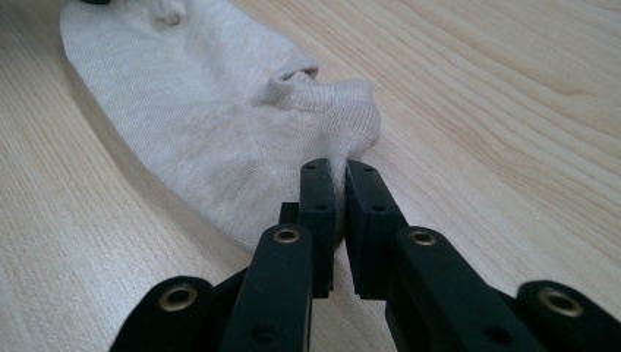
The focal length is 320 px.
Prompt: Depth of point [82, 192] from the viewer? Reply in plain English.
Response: In this image, the depth of point [82, 192] is roughly 12.8 cm.

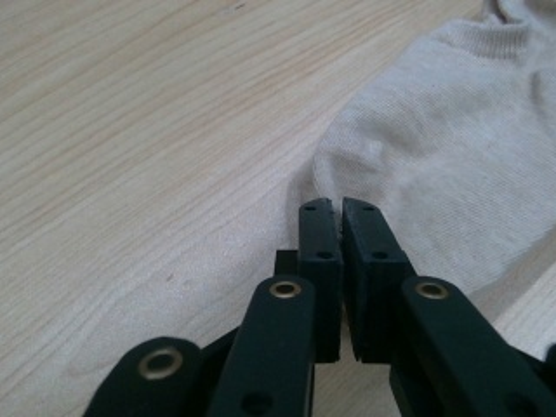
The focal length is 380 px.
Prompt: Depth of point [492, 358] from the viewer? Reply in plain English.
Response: In this image, the depth of point [492, 358] is roughly 5.2 cm.

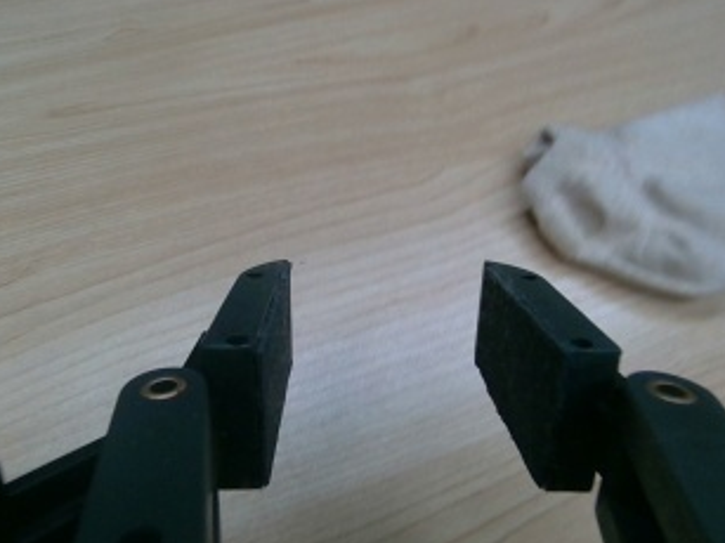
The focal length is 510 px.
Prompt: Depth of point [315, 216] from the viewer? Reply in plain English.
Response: In this image, the depth of point [315, 216] is roughly 19.5 cm.

